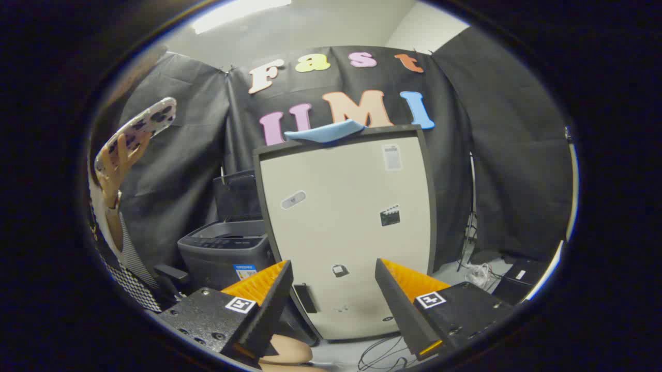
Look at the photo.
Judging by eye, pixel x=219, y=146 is 30 in from the camera.
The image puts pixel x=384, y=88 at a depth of 30 in.
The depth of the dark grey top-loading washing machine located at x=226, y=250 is 12 in.
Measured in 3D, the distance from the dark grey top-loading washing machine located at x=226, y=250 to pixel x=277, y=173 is 9 in.
